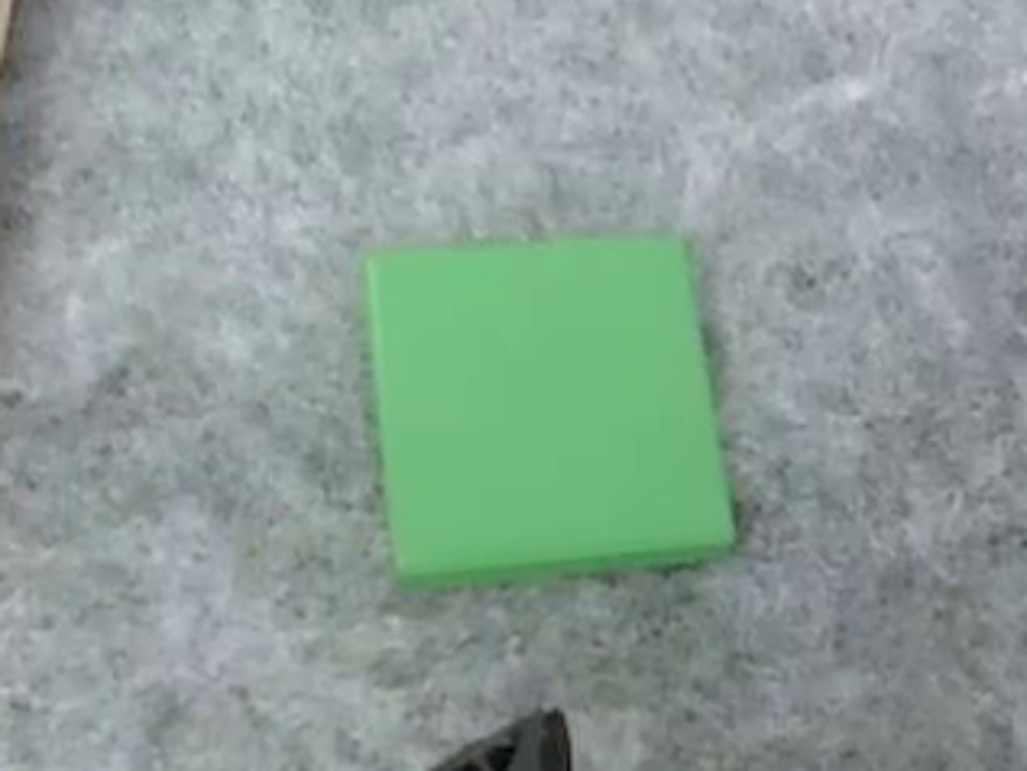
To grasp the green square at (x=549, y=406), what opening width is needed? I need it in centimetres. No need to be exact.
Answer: I'd estimate 4 centimetres.
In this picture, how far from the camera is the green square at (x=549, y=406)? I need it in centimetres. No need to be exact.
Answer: Its depth is about 16 centimetres.
